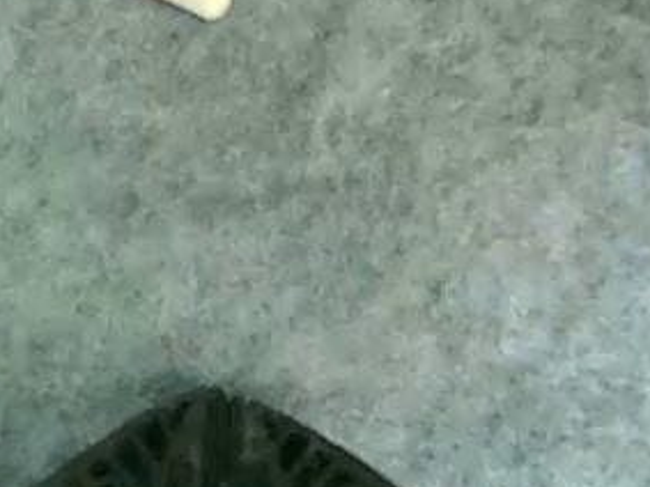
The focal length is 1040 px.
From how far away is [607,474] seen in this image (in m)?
0.147

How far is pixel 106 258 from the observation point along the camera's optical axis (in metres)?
0.155

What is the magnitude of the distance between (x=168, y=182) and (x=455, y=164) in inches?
1.68

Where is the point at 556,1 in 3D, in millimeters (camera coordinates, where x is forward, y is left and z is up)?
(157, -34, 36)

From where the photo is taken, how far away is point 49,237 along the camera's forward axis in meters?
0.155

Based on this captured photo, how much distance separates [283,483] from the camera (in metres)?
0.113

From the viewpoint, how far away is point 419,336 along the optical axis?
151mm

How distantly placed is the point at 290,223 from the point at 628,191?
0.048m

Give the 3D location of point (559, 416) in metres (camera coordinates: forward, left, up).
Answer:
(0.149, -0.032, -0.024)

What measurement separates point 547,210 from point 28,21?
0.084 m

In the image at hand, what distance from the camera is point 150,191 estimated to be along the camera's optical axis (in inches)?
6.13

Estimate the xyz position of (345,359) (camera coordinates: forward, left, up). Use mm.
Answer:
(151, -3, -17)

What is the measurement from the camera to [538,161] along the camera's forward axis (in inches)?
6.05

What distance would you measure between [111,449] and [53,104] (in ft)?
0.209

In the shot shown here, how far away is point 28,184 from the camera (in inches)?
6.17

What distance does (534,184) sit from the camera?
0.153 meters

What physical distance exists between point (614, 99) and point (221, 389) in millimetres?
71
